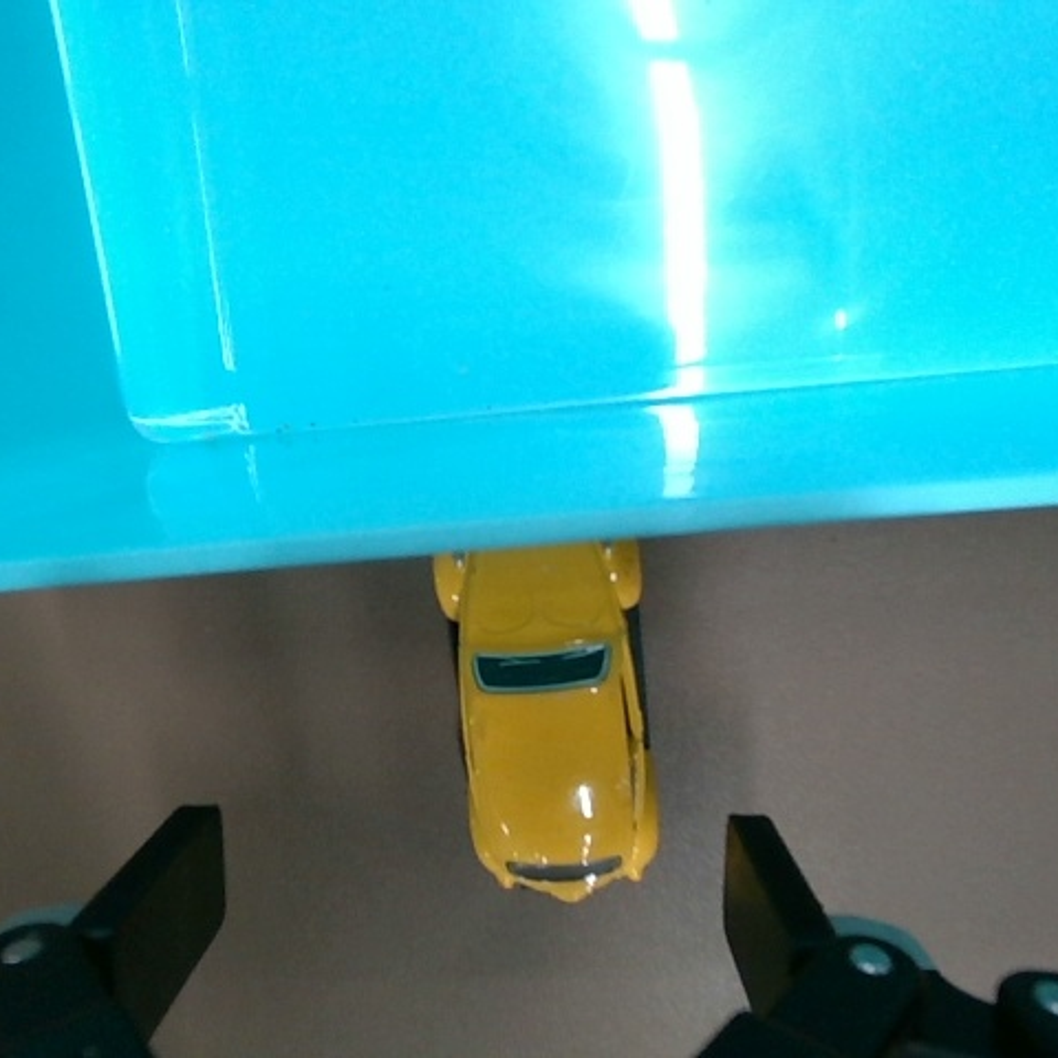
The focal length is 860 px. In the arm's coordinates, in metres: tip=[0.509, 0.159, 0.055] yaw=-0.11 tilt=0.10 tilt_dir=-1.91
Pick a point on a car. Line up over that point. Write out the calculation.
Car: pixel (552, 750)
Going straight down, the gripper lands at: (487, 784)
Offset right in the picture ≈ 0.015 m
Offset up in the picture ≈ 0.009 m
Picture right, in the arm's axes = (cos(yaw), sin(yaw)) = (cos(-0.11), sin(-0.11)) = (0.994, -0.110)
Picture up, in the arm's axes = (-sin(yaw), cos(yaw)) = (0.110, 0.994)
Move = offset right × picture right + offset up × picture up = 0.015 × (0.994, -0.110) + 0.009 × (0.110, 0.994) = (0.016, 0.007) m
Target = tip + move = (0.509, 0.159) + (0.016, 0.007) = (0.525, 0.166) m
Distance to move = √(0.016² + 0.007²) = 0.017 m
Lined up before the move (within 0.02 m)? 0.017 < 0.02, so yes
